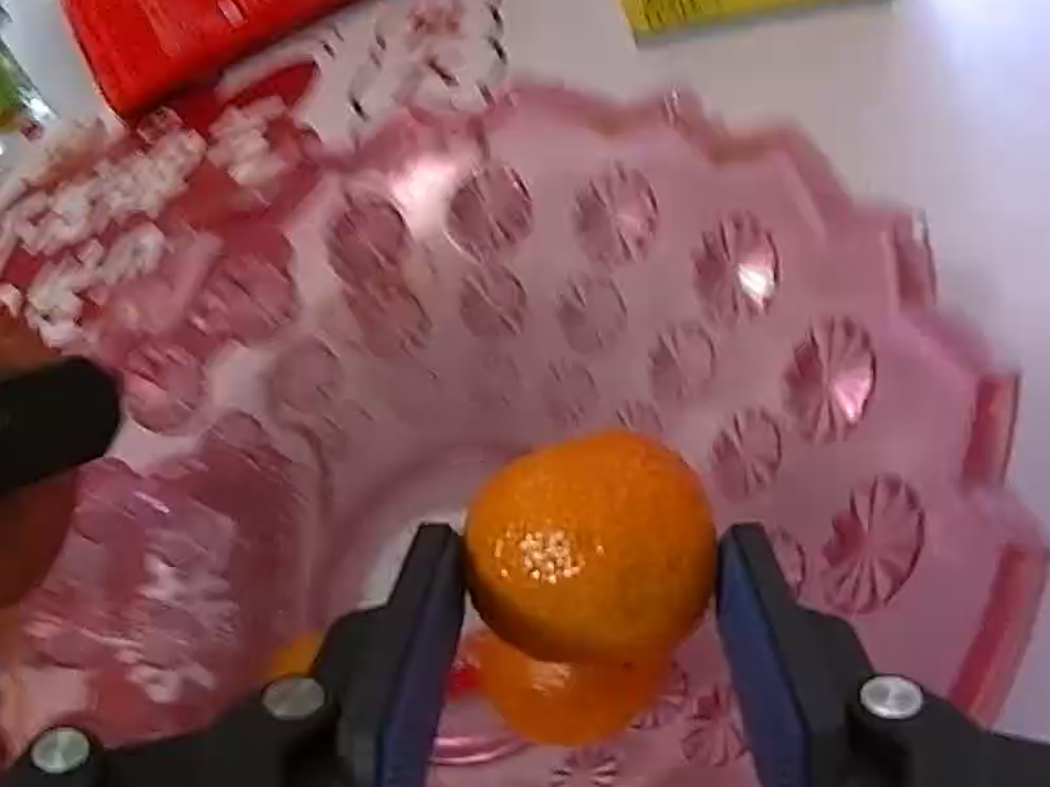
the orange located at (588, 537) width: 3.4 cm
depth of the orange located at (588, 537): 9.9 cm
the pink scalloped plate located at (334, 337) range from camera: 25.6 cm
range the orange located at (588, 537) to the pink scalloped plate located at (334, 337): 17.9 cm
